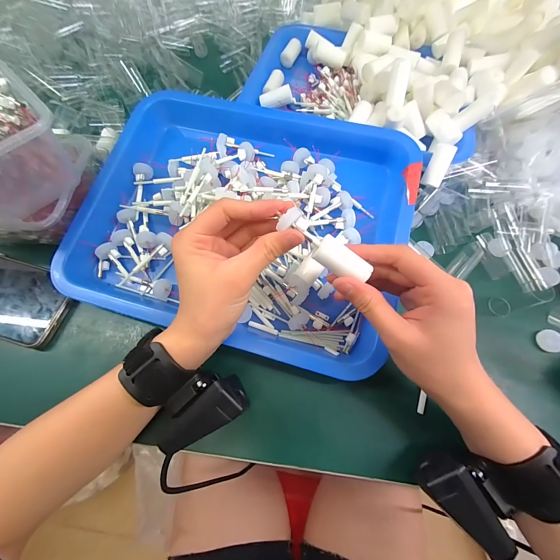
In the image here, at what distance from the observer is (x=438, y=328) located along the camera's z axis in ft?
0.544

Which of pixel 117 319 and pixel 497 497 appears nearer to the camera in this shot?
pixel 497 497

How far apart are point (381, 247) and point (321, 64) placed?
321 mm

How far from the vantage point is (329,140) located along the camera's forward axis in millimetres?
321

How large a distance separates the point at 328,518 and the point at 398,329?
1.249 ft

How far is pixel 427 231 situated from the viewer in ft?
0.998

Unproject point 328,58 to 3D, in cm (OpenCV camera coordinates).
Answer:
(6.4, -29.5, 35.0)

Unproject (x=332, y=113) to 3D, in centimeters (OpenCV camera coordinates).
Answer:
(6.6, -20.9, 33.0)

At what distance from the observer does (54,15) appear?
400mm

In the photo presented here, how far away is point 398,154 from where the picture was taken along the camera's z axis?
0.288 metres

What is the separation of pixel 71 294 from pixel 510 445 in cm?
37.0

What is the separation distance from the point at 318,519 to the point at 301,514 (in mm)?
59

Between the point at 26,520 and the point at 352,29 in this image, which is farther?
the point at 352,29

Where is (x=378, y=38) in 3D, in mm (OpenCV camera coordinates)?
(127, -311, 338)

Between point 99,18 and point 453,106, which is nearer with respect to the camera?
point 453,106

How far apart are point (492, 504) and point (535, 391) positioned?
13.1 centimetres

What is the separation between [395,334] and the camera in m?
0.176

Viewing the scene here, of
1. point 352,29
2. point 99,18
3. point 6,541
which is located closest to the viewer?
point 6,541

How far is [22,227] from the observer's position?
0.815 feet

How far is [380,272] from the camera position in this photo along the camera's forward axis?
0.196m

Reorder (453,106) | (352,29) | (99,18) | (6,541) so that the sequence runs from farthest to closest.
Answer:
1. (99,18)
2. (352,29)
3. (453,106)
4. (6,541)

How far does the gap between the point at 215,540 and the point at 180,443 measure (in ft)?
0.889

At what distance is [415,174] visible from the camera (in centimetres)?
26.7
